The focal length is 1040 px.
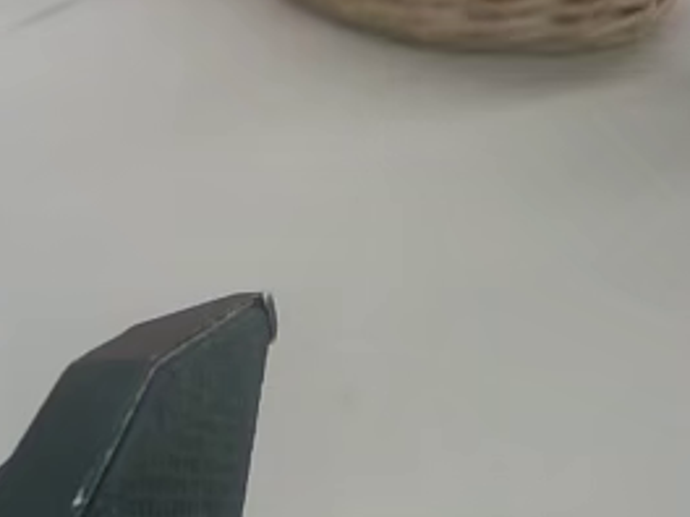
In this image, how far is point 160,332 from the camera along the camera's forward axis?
0.087m

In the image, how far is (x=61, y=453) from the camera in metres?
0.070

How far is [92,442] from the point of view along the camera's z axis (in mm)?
71

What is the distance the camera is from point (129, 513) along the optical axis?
0.231 ft

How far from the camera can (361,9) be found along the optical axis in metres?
0.431

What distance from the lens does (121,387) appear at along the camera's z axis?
7.6 cm

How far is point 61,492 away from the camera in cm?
6.7
